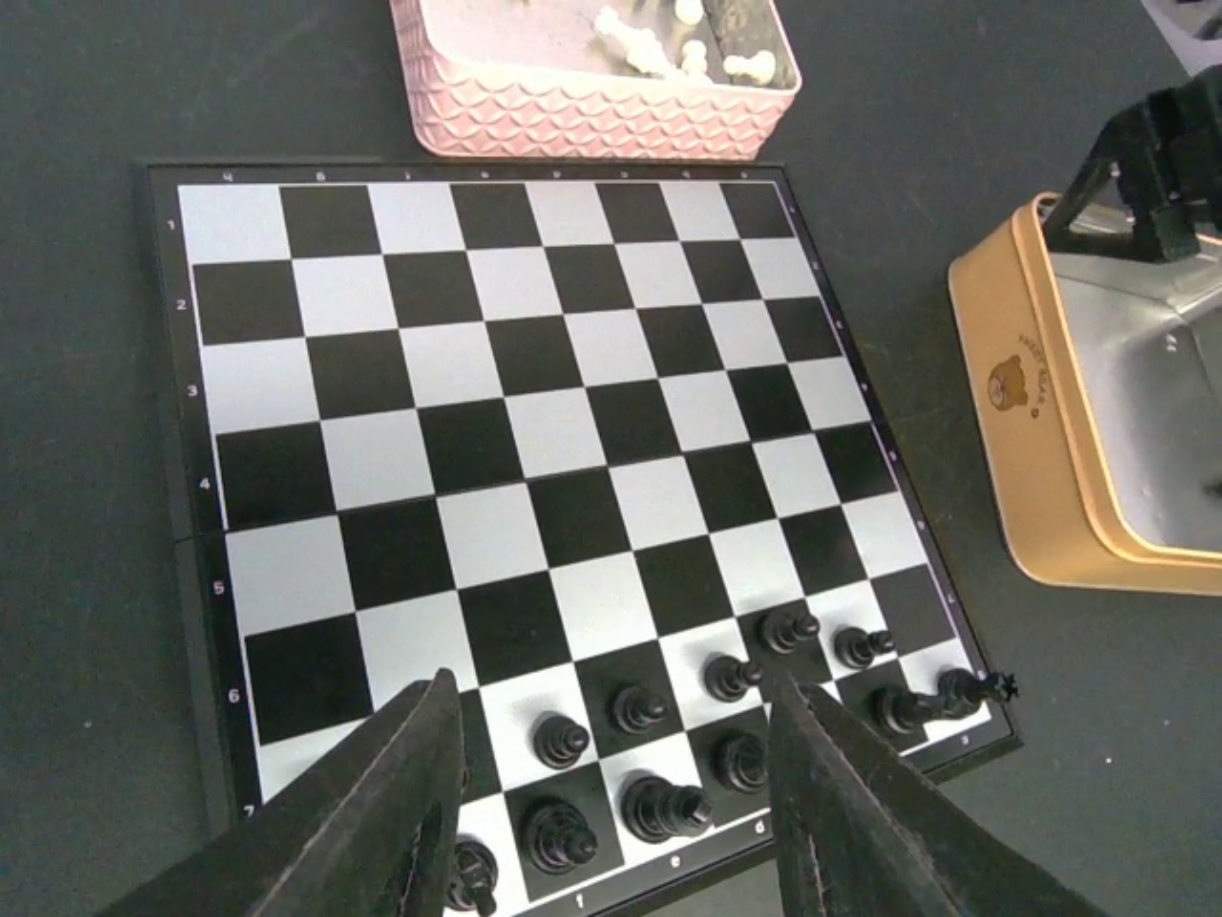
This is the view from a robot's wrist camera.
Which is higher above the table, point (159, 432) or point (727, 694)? Point (727, 694)
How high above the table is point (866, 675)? 0.016 meters
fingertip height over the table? 0.162 meters
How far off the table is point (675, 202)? 0.016 meters
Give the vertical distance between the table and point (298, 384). 0.016 meters
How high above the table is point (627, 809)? 0.018 meters
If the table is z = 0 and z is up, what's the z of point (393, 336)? 0.016 meters
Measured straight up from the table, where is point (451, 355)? 0.016 meters
